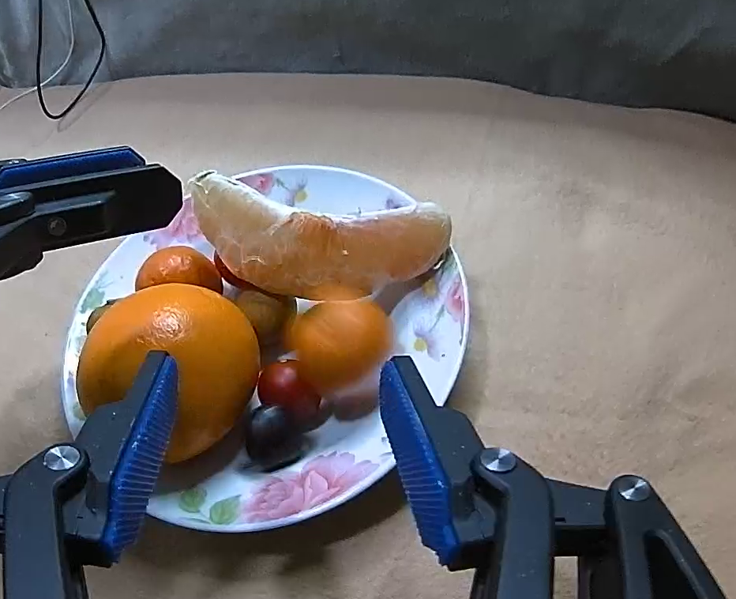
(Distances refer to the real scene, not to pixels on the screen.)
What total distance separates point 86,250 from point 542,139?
0.971ft

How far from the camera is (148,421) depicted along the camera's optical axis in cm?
9.1

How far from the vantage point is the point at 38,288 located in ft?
0.833

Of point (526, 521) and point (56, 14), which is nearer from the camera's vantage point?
point (526, 521)

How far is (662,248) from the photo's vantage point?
219 mm

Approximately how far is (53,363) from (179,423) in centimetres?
12.5

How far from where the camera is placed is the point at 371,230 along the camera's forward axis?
18.8 cm

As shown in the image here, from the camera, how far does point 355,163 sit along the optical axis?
28.5 centimetres

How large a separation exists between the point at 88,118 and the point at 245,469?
36.4cm

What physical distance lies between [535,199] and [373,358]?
0.141 m

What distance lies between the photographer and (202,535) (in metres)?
0.164

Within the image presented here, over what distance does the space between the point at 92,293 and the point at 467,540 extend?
8.27 inches

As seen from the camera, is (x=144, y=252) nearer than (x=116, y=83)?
Yes

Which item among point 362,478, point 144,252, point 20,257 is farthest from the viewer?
point 144,252

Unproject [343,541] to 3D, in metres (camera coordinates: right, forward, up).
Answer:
(-0.005, 0.160, -0.087)

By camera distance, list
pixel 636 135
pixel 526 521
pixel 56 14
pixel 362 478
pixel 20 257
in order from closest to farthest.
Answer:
pixel 526 521
pixel 20 257
pixel 362 478
pixel 636 135
pixel 56 14

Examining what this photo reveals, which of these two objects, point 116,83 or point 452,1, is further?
point 116,83

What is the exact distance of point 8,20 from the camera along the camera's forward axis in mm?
356

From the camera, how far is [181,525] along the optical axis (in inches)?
5.68

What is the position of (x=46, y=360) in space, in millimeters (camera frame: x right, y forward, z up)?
(-170, 220, -38)

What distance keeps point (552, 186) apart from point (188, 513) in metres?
0.235

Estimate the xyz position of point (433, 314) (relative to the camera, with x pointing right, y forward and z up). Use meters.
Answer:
(0.026, 0.190, -0.006)

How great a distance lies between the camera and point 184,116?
342mm
